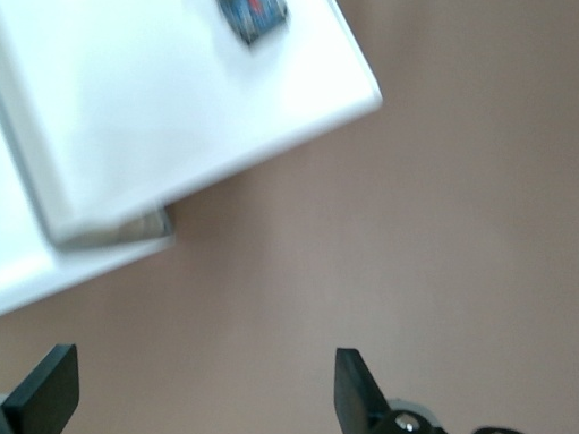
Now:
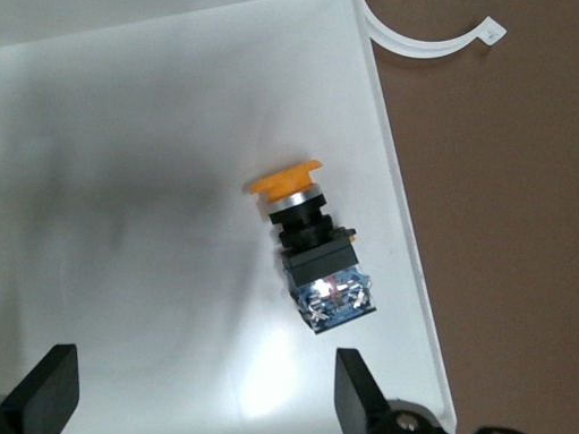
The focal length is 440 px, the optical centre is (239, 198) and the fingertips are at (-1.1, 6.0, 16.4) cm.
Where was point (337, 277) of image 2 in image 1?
out of view
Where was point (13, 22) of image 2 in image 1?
out of view
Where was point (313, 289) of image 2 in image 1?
[239, 3]
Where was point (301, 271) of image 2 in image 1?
out of view
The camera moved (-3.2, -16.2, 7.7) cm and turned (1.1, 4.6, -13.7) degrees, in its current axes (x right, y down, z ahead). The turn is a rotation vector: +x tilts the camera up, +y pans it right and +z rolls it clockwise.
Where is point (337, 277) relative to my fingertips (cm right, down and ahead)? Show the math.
In image 1: out of view, so can't triangulate
Depth by eye ≈ 21.6 cm
Right of the camera = (x - centre x) · depth / focal length = (337 - 239) · 21.6 / 440 = 4.8 cm
Down from the camera = (y - centre y) · depth / focal length = (277 - 198) · 21.6 / 440 = 3.9 cm
Offset = (right, down, depth) - fingertips = (4.8, 3.9, 21.6) - (-1.1, 6.0, 16.4) = (5.9, -2.1, 5.2) cm
Between the fingers? no
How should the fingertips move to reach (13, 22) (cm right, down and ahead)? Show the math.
In image 1: out of view, so can't triangulate
Depth by eye ≈ 22.1 cm
Right of the camera ≈ -11.5 cm
Down from the camera ≈ -9.0 cm
Offset = (right, down, depth) - fingertips = (-11.5, -9.0, 22.1) - (-1.1, 6.0, 16.4) = (-10.4, -15.0, 5.7) cm
Between the fingers? no
